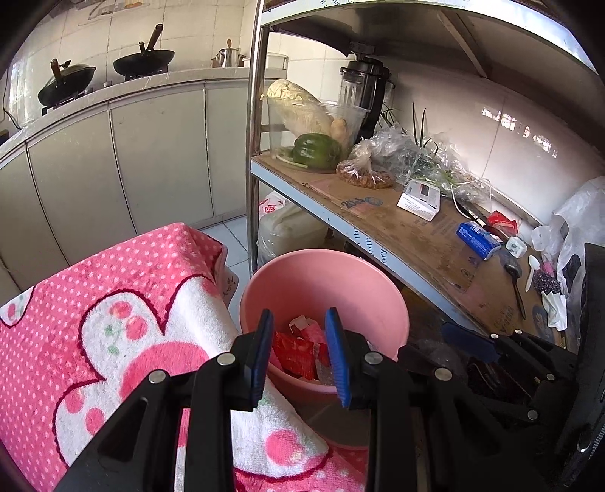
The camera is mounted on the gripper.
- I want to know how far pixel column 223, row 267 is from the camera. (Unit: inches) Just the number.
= 15.1
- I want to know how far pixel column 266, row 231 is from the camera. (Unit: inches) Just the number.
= 23.7
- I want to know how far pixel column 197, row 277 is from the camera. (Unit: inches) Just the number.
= 10.0
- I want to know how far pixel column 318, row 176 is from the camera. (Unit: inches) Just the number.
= 17.8
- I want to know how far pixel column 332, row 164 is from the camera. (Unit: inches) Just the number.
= 18.2
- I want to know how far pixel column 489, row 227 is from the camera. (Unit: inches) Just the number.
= 15.0
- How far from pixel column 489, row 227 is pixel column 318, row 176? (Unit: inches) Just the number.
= 15.4
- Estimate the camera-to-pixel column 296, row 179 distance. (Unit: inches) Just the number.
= 17.2
